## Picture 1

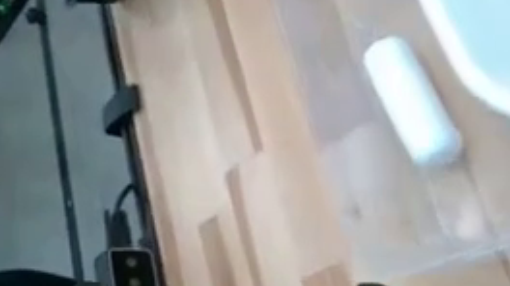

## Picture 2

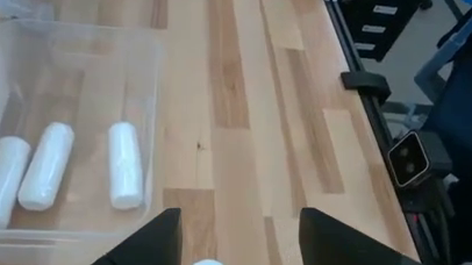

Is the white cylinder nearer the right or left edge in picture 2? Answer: left
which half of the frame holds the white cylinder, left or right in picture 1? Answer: right
